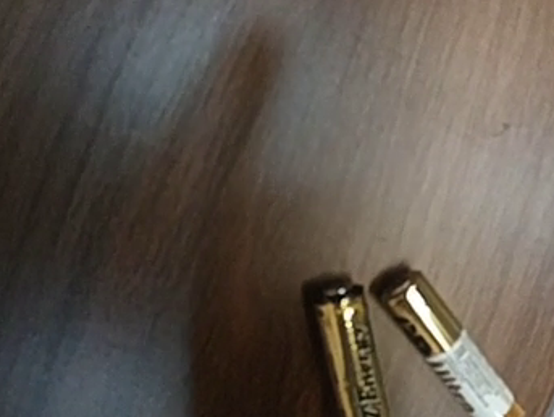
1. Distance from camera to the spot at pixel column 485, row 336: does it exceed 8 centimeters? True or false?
True.
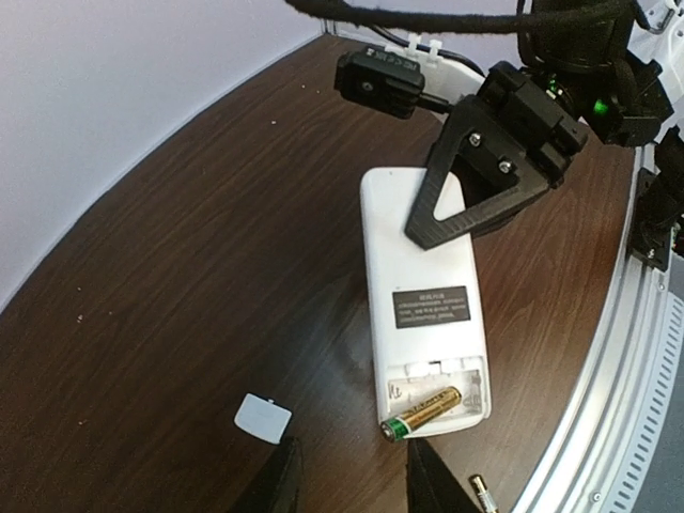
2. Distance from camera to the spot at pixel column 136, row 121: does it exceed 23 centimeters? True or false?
True.
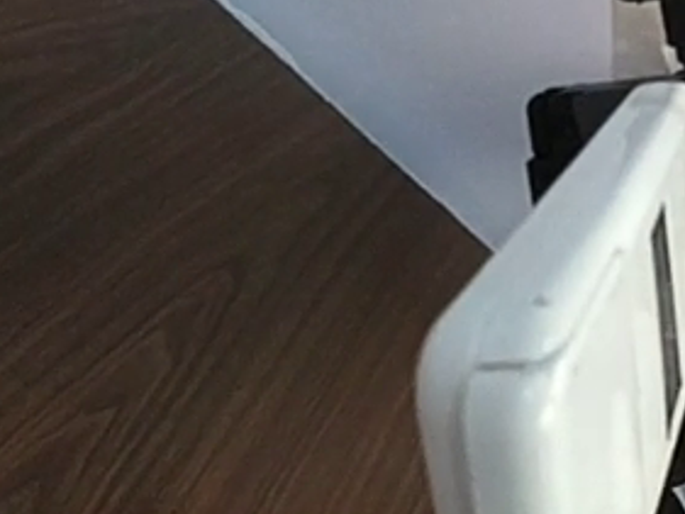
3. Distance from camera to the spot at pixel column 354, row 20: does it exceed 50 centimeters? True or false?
True.
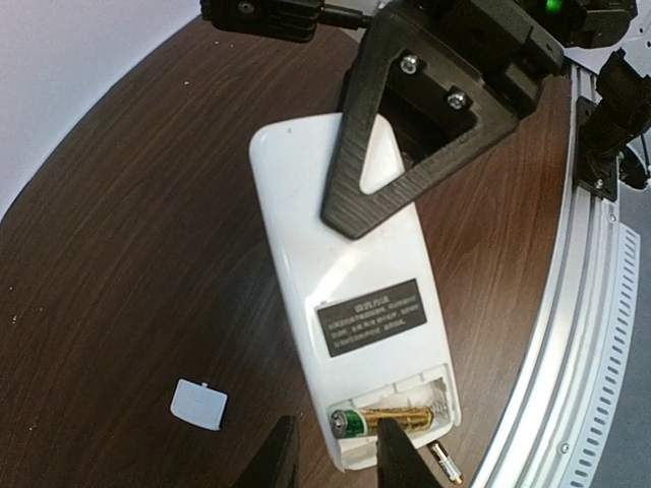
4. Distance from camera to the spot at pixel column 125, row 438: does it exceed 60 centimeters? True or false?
False.
